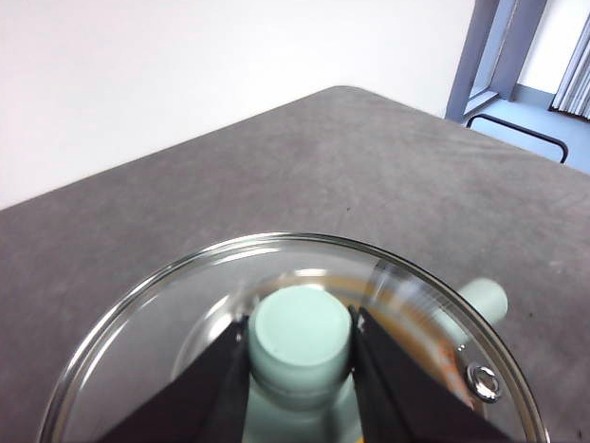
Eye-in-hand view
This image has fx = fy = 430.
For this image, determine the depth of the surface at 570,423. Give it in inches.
14.1
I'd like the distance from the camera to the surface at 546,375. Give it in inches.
15.6
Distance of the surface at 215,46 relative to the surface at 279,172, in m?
0.212
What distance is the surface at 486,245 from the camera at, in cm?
53.6
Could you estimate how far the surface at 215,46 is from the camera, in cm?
65.0
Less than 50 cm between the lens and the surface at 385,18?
No
